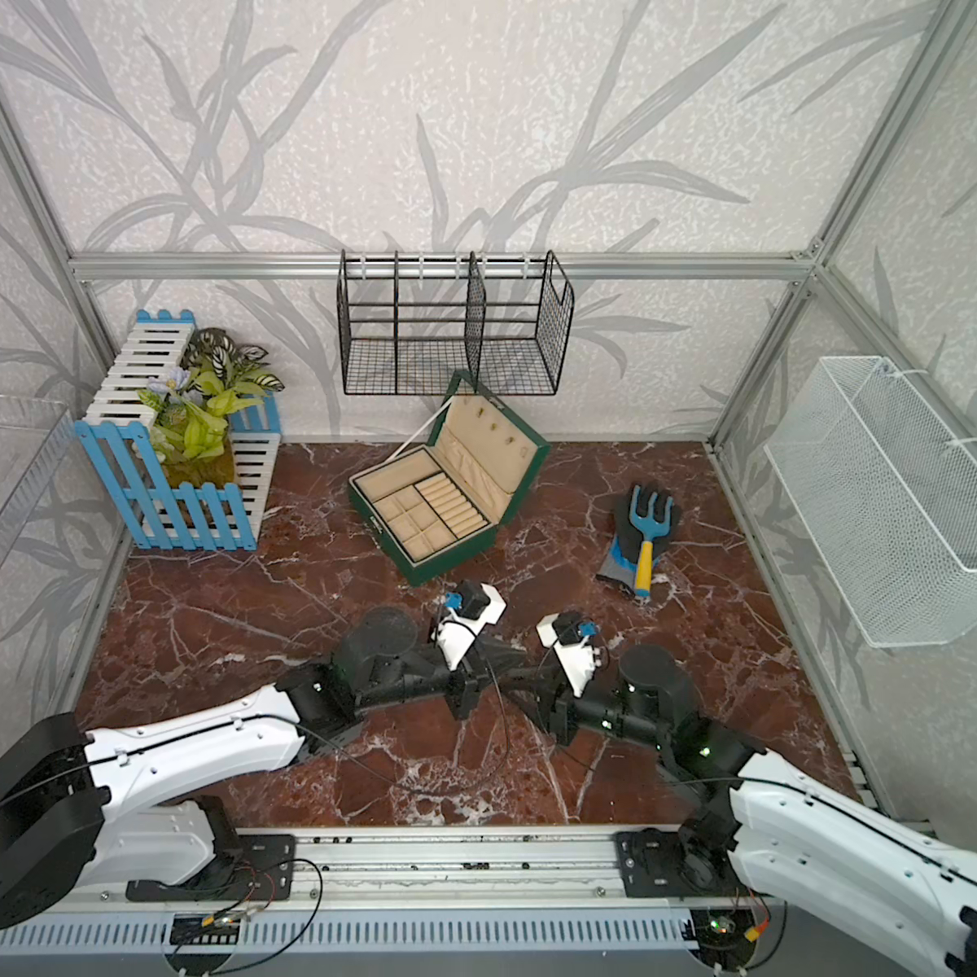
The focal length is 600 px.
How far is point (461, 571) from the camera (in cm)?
102.8
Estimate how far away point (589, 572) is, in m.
1.033
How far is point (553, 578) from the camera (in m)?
1.032
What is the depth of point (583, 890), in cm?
74.4
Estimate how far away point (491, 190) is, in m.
0.900
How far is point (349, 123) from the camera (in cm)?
82.6
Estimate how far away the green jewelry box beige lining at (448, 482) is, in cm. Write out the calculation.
Opposite edges: (380, 548), (516, 417)
True size ≈ 31.4 cm
Size in the image = √((516 - 380)² + (548 - 417)²) = 189 px
Depth = focal length · true size / size in the image = 600 · 31.4 / 189 = 99.7 cm
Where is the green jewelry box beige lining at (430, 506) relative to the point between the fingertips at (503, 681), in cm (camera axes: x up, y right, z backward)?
21.8, -8.5, -27.6
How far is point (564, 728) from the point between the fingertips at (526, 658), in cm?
9.1
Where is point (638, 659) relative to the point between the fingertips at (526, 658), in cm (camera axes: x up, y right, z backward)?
1.3, 10.9, 5.4
